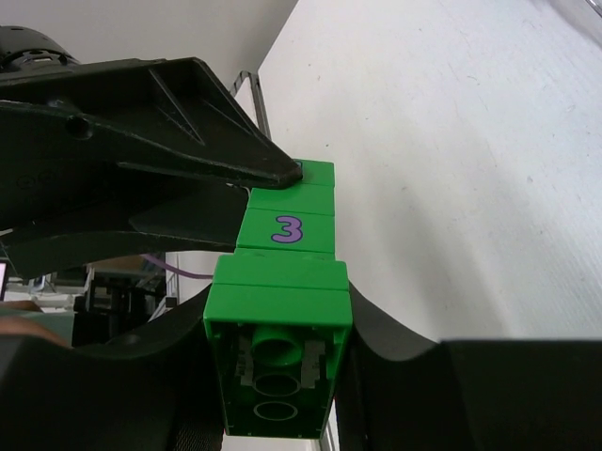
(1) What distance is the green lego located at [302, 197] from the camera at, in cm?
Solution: 13.8 cm from the camera.
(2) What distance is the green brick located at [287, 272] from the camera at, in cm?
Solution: 9.4 cm from the camera.
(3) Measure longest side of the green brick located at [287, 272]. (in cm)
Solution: It's about 3.3 cm long.
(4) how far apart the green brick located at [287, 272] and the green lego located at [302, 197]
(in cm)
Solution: Roughly 5.0 cm in a straight line.
